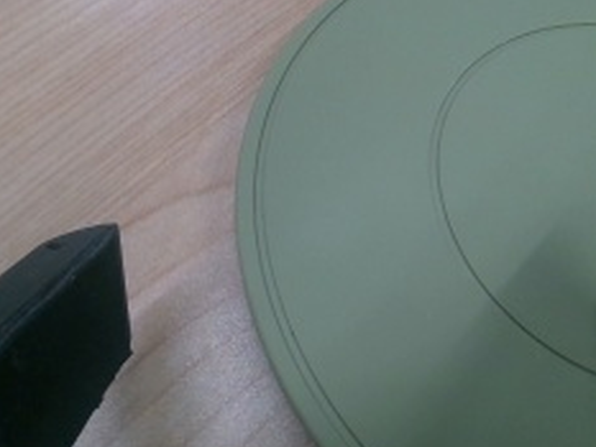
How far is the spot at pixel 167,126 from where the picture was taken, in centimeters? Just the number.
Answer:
13.1
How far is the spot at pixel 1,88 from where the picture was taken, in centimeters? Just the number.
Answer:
13.5
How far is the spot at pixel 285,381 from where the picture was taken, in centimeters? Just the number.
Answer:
9.6
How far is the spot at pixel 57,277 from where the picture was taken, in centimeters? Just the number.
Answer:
7.3
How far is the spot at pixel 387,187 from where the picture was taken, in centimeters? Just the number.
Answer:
11.0
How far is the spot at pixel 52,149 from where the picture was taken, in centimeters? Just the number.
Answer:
12.8
